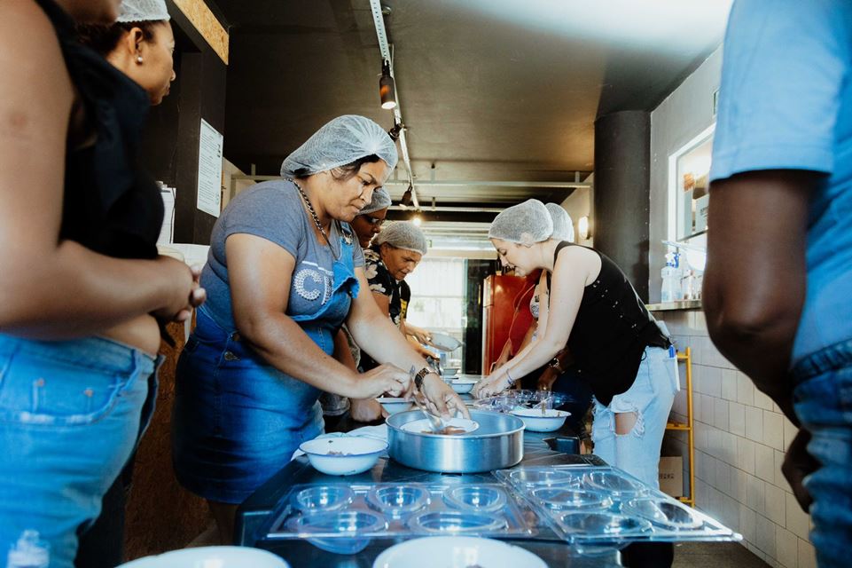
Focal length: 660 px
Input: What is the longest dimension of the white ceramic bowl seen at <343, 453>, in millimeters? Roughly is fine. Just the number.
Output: 158
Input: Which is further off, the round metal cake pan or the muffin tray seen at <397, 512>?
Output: round metal cake pan
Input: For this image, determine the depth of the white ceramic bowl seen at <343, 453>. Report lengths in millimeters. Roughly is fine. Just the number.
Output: 1188
